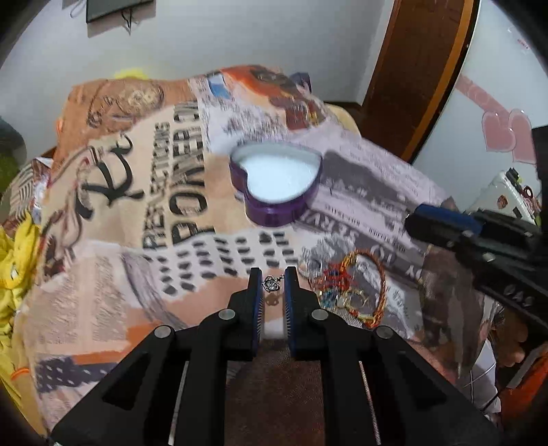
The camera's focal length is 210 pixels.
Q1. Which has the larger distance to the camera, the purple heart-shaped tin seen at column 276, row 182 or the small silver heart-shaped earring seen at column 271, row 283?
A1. the purple heart-shaped tin

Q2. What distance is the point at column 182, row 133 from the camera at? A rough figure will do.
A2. 26 cm

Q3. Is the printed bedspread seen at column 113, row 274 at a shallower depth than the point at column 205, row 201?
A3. yes

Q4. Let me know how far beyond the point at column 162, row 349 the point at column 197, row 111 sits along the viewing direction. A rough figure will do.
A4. 24 cm

